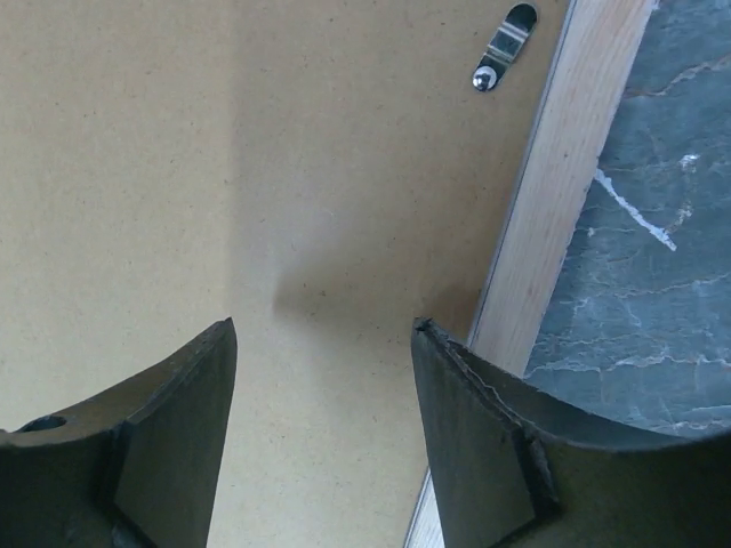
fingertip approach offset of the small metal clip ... 5.3 cm.
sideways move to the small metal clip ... 5.2 cm right.
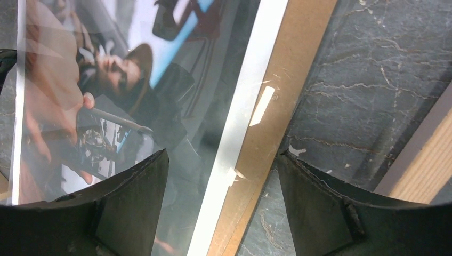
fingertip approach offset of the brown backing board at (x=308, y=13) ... 5.5 cm.
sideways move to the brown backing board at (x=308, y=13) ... 5.0 cm right.
